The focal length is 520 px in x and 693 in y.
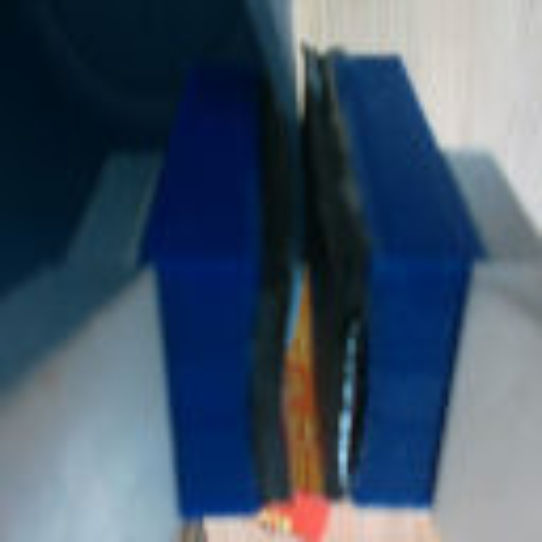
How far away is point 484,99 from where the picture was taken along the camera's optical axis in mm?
389

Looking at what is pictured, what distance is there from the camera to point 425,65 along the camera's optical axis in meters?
0.384

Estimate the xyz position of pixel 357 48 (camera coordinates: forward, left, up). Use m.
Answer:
(0.386, -0.063, 0.122)

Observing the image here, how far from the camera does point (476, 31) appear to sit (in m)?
0.369

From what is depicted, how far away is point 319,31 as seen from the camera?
0.384m

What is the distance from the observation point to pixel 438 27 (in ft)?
1.218

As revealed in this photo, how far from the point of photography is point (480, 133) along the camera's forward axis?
15.78 inches

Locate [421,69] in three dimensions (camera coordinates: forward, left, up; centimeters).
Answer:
(38.6, -11.0, 11.0)

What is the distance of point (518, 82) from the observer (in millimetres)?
380

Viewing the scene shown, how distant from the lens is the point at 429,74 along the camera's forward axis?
1.268ft

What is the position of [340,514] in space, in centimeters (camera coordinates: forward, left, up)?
(63.9, -8.4, -22.3)

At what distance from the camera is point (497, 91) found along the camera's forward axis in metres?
0.385
